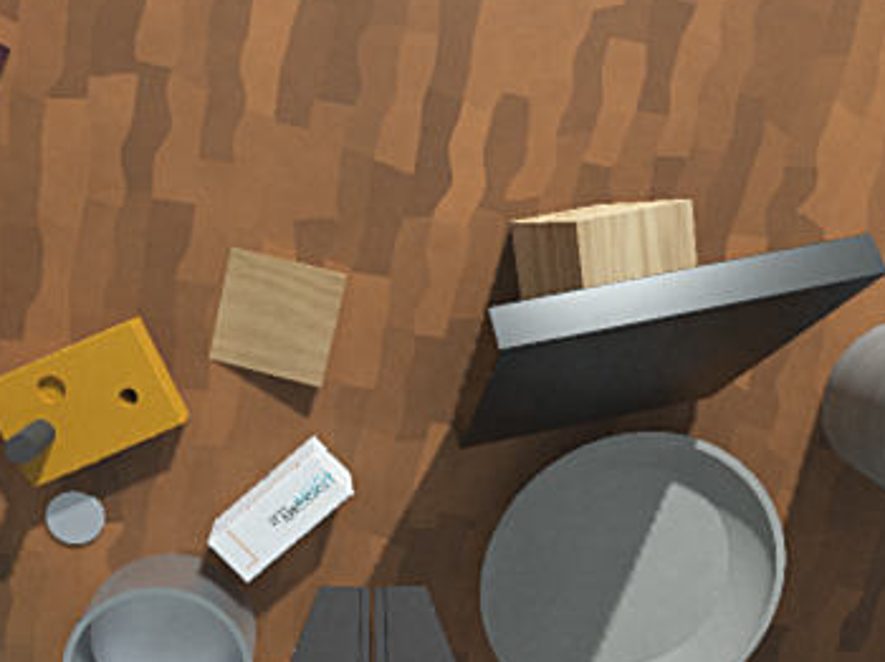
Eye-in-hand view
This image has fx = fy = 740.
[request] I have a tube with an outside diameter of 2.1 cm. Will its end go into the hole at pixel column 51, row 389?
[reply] No
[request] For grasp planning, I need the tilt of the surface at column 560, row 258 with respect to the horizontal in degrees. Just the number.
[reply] 90
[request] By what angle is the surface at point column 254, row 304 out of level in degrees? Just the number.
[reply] 11
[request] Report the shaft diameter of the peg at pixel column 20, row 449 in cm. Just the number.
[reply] 1.2
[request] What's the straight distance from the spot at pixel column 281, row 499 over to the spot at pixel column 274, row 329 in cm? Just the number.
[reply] 7.4
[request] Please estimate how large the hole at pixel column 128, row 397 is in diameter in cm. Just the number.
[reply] 0.8
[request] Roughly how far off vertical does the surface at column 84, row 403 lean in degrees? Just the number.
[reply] 90
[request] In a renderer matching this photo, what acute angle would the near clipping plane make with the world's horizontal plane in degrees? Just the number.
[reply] 13
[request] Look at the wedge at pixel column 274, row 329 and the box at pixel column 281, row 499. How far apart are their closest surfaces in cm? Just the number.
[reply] 2.5
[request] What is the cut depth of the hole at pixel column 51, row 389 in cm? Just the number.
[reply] 0.3
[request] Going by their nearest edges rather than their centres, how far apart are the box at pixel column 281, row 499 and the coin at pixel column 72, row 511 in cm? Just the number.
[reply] 5.0
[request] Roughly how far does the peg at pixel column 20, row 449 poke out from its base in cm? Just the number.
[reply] 2.3
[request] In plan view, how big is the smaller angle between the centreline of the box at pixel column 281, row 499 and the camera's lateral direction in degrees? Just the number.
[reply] 40
